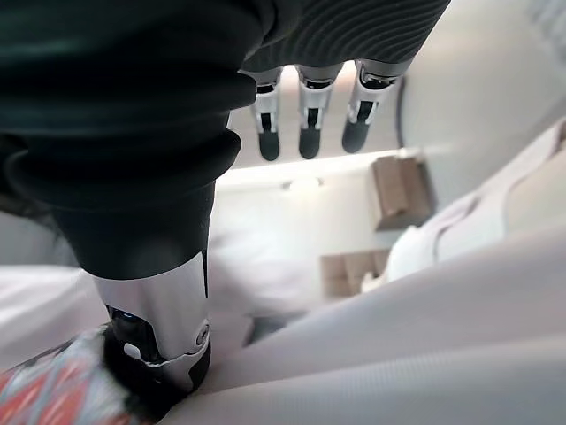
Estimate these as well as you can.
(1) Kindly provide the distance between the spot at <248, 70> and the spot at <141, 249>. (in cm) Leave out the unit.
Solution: 8
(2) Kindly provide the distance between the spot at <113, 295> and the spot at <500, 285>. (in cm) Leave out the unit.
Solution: 12
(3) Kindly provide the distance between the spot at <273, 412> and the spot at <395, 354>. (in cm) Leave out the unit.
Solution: 4
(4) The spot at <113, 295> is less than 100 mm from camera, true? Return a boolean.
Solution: True
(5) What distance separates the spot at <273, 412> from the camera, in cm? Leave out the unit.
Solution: 8
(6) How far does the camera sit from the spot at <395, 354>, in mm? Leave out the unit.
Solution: 84
